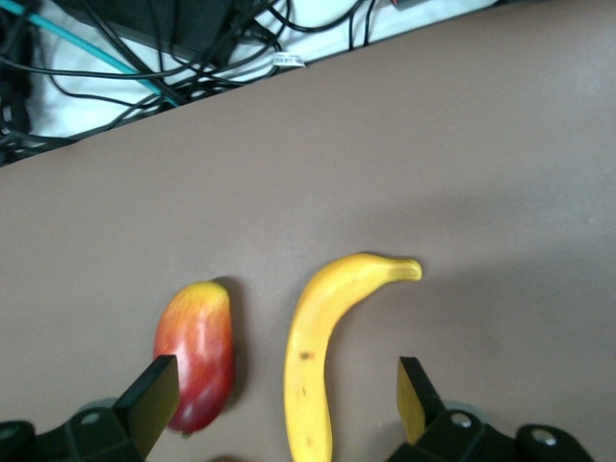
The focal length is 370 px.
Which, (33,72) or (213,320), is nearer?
(213,320)

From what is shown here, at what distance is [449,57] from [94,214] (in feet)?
1.166

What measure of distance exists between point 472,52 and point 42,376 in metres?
0.494

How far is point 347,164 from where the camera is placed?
323 millimetres

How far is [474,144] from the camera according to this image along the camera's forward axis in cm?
30.6

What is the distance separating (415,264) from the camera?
0.290 m

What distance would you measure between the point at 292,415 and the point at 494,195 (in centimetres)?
23.6

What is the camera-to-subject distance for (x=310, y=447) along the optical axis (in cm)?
28.0

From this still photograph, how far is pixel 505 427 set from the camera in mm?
292

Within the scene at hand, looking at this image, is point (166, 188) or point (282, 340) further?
point (166, 188)

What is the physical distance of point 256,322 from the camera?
0.329 metres

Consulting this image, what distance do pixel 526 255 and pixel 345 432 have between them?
0.683 ft

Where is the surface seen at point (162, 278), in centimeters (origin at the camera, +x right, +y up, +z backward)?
(-13.8, -4.0, -34.5)

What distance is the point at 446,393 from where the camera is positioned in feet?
0.985

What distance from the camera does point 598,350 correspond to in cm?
28.4

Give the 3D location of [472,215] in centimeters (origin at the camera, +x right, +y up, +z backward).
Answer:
(13.2, 1.6, -30.4)

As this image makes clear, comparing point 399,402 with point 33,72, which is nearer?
point 399,402
